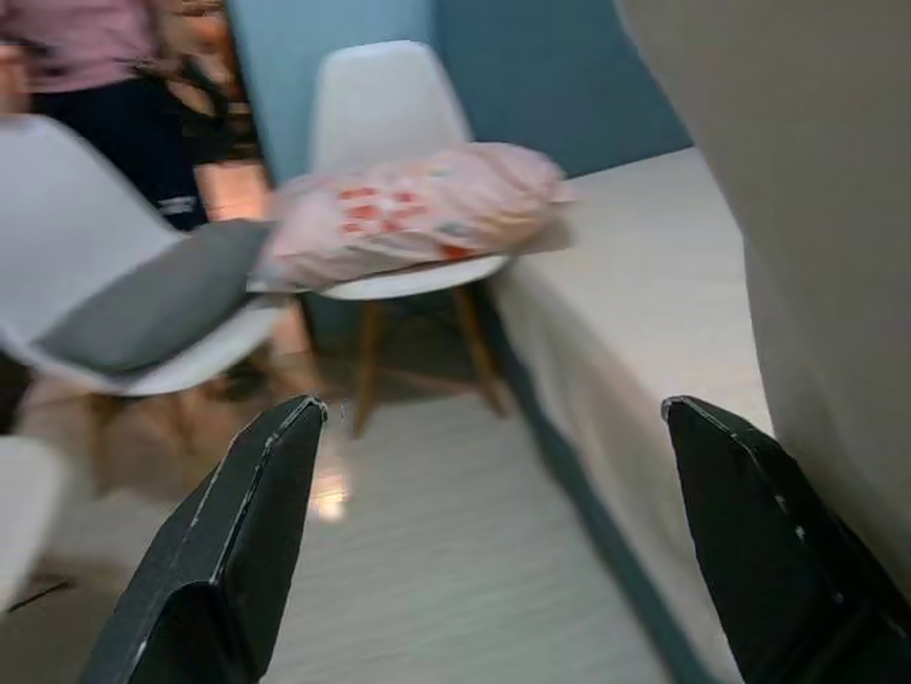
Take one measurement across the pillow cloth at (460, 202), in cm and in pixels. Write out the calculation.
True size ~ 56.2 cm
Opposite edges: (271, 240), (563, 182)
Apparent size = sqrt((563 - 271)**2 + (240 - 182)**2) = 298 px
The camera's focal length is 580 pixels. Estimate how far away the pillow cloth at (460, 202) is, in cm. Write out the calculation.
Distance from the camera = focal length * true size / apparent size = 580 * 56.2 / 298 = 109.4 cm
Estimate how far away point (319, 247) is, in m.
1.087
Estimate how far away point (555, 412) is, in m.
1.029
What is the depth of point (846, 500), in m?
0.077
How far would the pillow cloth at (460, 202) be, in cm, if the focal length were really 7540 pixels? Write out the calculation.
Distance from the camera = focal length * true size / apparent size = 7540 * 56.2 / 298 = 1422.0 cm
